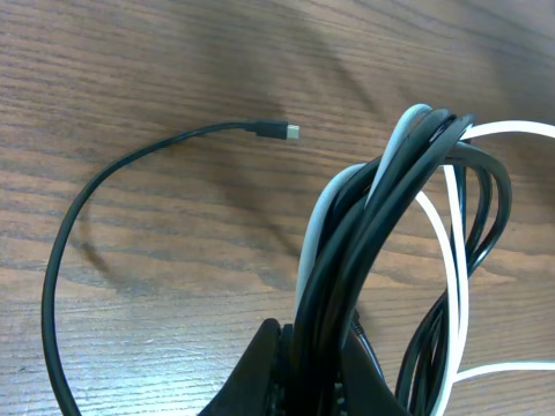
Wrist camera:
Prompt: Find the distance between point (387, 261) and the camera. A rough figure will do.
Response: About 26 centimetres.

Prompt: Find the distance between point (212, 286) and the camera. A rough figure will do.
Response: About 22 centimetres.

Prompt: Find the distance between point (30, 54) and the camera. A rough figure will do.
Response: About 21 centimetres.

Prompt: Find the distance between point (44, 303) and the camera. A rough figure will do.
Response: About 20 centimetres.

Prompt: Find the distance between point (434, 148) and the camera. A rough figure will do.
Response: About 8 centimetres.

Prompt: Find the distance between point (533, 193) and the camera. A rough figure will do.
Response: About 31 centimetres.

